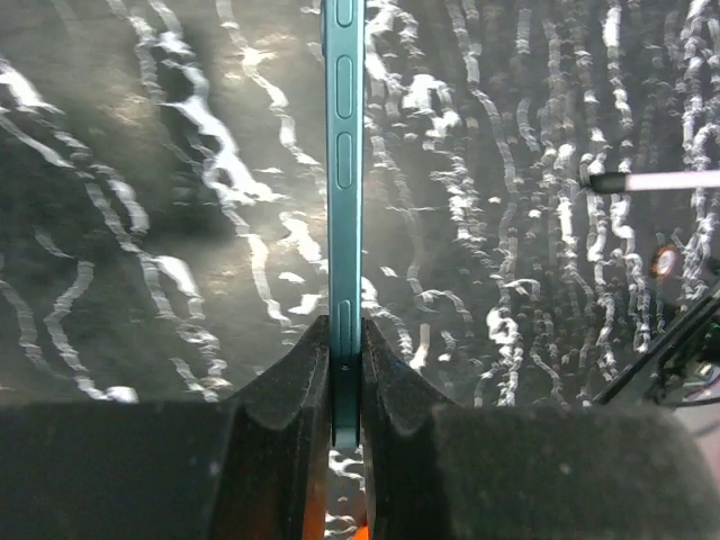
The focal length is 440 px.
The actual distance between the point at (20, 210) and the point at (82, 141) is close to 0.040 m.
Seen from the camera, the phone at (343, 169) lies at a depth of 0.096 m.
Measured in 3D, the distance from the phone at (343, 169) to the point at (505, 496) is 0.078 m.
